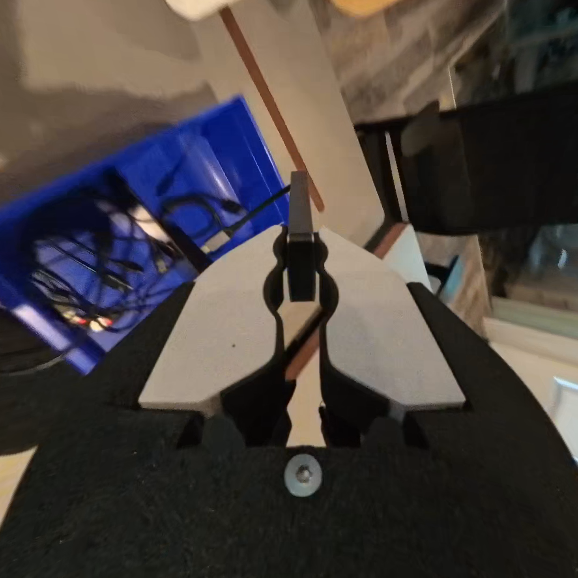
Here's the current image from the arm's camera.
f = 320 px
farther from camera (pixel (423, 410) vs pixel (77, 309)): pixel (77, 309)
camera range to pixel (485, 335) (millimeters): 3799
depth reading for pixel (36, 436) (millimeters): 363
closest to lens, pixel (485, 172) or pixel (54, 482): pixel (54, 482)
pixel (457, 92) depth (millimeters): 2229
